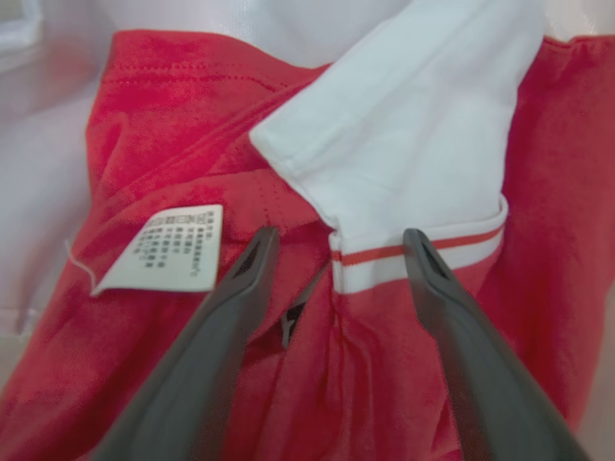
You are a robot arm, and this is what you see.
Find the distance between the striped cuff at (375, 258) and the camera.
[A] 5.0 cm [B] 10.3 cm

B

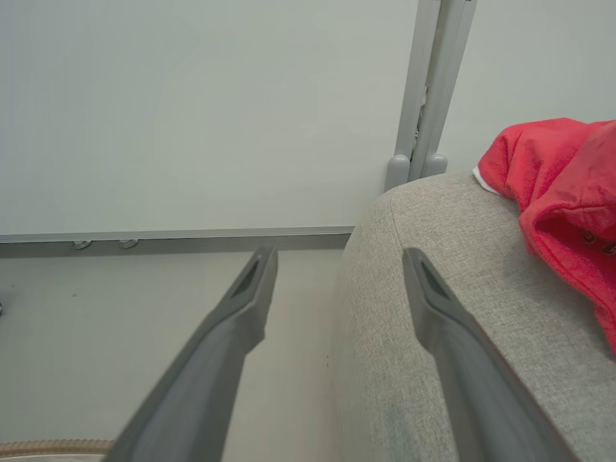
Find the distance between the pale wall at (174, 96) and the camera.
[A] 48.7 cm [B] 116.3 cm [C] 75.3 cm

A

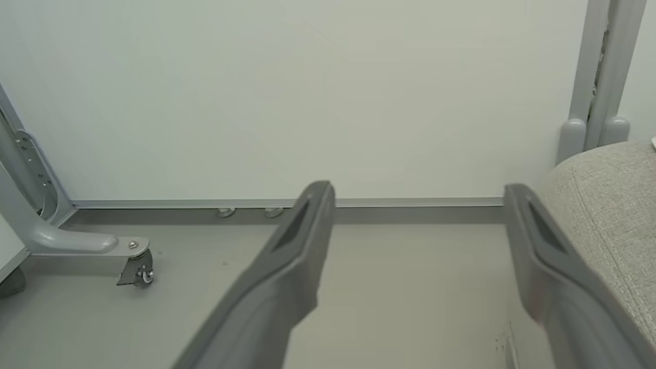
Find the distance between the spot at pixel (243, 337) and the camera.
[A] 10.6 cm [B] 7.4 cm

B

